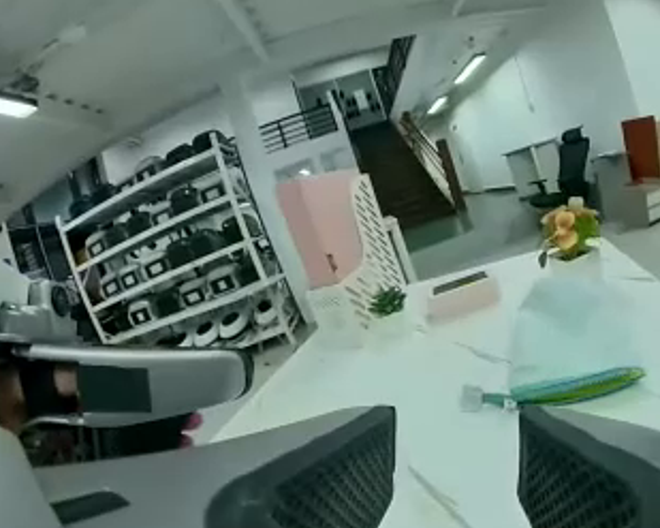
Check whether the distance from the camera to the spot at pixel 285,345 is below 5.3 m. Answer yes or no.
Yes
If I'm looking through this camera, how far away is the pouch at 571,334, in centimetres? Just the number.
29.8
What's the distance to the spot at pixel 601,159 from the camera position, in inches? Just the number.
91.2
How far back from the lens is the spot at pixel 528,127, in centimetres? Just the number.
363.5
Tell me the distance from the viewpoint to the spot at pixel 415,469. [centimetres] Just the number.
27.7
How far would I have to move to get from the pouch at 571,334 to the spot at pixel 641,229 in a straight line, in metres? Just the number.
2.885
